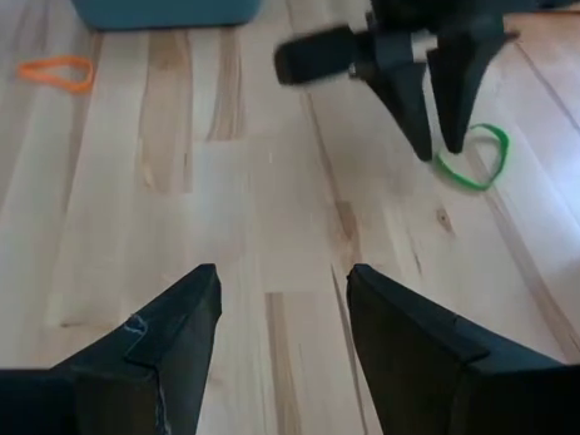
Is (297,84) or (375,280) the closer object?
(375,280)

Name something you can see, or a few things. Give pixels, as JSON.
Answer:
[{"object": "orange band", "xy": [58, 72]}]

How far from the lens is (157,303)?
78 mm

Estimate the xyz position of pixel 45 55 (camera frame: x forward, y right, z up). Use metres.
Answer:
(0.358, -0.228, 0.151)

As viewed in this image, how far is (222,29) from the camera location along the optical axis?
395 millimetres

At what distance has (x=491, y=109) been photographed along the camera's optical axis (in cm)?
35.4

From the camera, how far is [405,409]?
7.9cm

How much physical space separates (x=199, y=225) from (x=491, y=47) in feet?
0.689

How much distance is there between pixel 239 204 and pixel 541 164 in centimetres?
23.0

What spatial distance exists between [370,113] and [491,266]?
0.492 ft

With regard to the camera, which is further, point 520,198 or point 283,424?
point 520,198

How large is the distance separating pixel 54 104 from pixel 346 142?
9.60 inches

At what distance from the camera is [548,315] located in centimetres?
25.6

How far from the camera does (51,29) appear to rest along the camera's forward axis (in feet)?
1.247

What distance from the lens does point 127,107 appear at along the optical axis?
1.075ft

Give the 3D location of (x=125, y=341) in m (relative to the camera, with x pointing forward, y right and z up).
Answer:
(0.063, -0.026, -0.020)

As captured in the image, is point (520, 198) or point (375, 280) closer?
point (375, 280)

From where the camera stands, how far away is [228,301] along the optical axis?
0.243 meters
